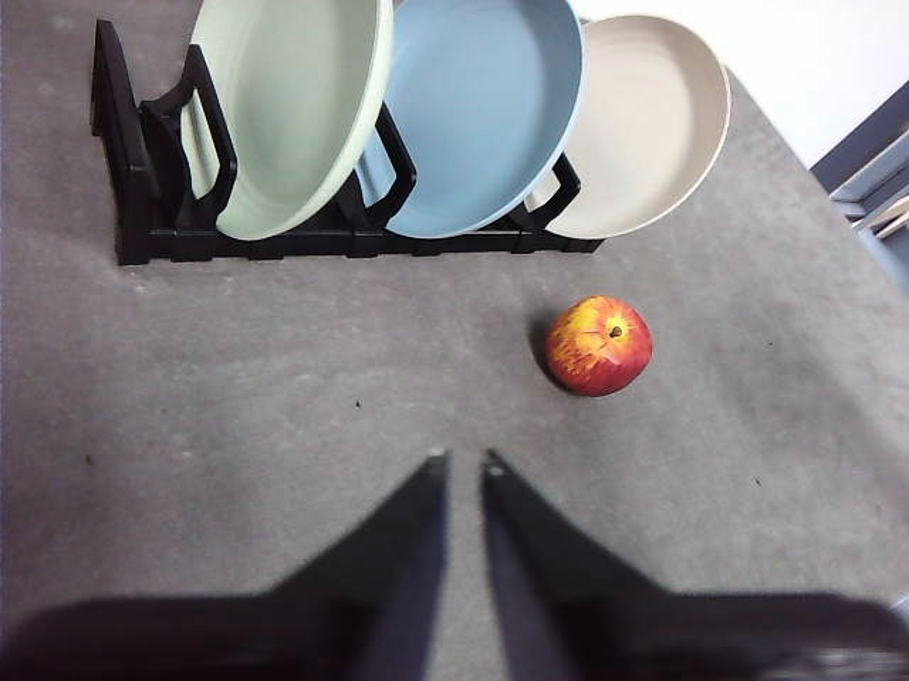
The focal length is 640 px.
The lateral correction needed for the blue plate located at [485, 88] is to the right.
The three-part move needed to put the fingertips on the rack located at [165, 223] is 17.9cm to the left, 0.3cm up and 27.2cm forward.
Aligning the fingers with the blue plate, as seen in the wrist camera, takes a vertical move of 8.0cm up.
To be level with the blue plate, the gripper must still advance 38.9cm.
